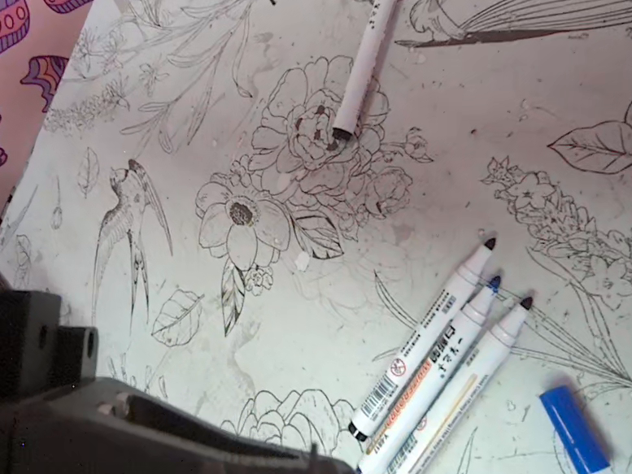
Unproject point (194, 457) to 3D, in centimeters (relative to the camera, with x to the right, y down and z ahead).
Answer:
(-2.6, 4.3, 12.0)

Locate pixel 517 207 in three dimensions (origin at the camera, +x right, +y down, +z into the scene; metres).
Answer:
(0.104, -0.016, 0.300)

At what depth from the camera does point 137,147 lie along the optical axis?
48.1 centimetres

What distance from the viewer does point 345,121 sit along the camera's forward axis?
1.152 feet

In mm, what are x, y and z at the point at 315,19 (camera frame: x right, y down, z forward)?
(-2, -151, 394)

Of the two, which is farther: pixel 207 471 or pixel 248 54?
pixel 248 54

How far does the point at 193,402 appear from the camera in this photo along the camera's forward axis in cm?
39.6

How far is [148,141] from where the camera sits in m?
0.47

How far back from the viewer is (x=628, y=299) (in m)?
0.27

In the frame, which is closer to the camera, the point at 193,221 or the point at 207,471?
the point at 207,471

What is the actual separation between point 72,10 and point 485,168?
1.798ft

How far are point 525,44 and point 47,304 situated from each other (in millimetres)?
279

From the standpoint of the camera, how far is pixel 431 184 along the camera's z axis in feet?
1.07

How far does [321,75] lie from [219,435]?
0.28 m

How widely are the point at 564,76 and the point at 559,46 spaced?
0.055 feet

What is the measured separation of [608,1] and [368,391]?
23.6 centimetres

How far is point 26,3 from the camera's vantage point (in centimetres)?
58.5

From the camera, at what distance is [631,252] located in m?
0.27

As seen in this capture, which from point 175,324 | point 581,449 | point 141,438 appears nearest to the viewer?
point 141,438

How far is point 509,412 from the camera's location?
28.9cm

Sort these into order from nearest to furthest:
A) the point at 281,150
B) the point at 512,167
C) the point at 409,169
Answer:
the point at 512,167 → the point at 409,169 → the point at 281,150

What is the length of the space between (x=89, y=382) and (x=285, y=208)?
0.770ft

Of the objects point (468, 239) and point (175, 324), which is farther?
point (175, 324)
